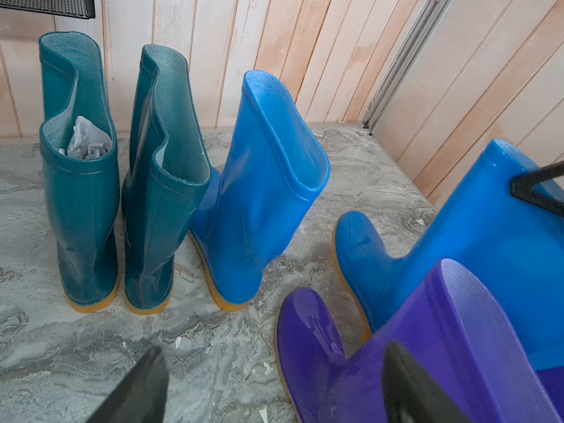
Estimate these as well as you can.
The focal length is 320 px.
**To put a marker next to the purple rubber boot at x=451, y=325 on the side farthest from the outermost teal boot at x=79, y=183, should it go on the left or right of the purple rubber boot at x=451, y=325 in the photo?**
right

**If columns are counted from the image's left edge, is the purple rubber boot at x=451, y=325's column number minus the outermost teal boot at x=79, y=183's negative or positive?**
positive

